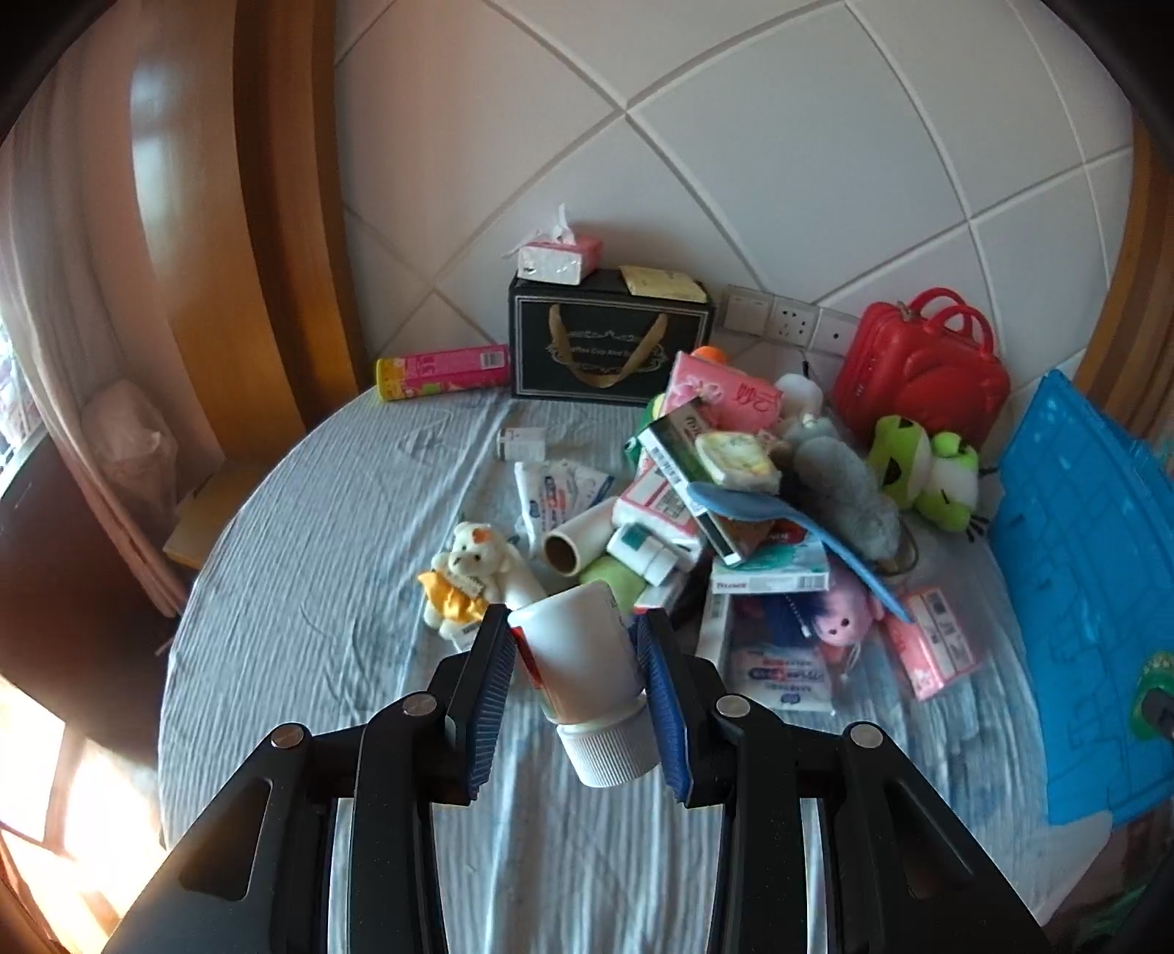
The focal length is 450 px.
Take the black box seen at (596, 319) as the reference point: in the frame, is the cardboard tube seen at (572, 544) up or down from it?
Down.
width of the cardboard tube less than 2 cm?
No.
